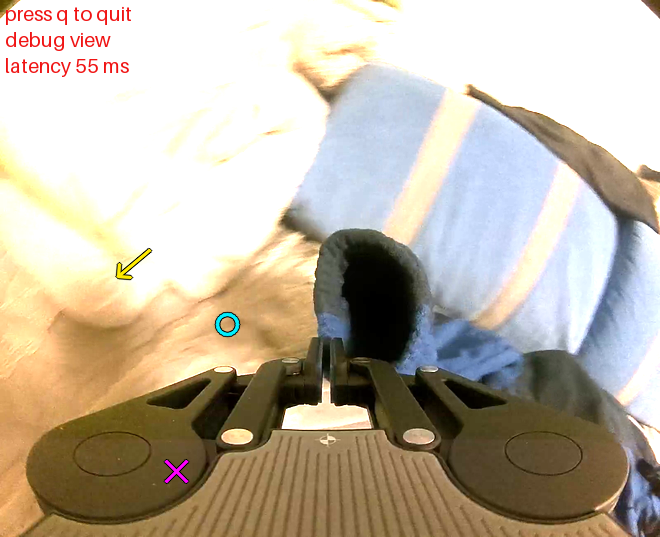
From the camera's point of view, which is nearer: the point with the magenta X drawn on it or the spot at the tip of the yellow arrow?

point with the magenta X drawn on it

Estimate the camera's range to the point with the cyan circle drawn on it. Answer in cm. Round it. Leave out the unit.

33

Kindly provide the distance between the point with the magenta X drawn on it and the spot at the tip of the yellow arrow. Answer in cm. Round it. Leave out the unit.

25

